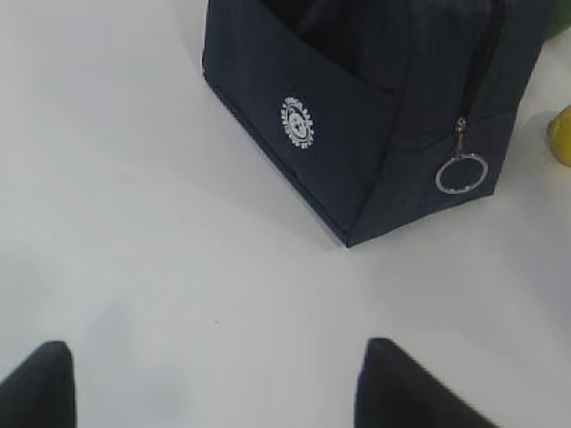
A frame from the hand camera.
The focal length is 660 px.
Question: Where would you grab the bag at 372,40, its left or right side, to pull it out toward the nearest side edge of the image?
Answer: right

Question: Sweeping your eyes across from the right edge, would the bag at 372,40 be seen after or before the midpoint?
Answer: before

